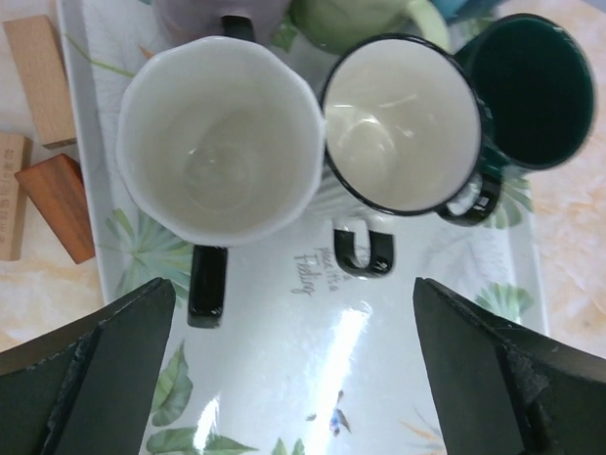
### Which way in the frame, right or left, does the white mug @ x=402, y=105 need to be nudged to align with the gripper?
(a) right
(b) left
b

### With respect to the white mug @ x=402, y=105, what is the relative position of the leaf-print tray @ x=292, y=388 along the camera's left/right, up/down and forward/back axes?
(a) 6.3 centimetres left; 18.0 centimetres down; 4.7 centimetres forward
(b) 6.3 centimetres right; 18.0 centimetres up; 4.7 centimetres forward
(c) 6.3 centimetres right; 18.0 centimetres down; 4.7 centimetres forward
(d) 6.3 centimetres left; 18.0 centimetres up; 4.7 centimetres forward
a

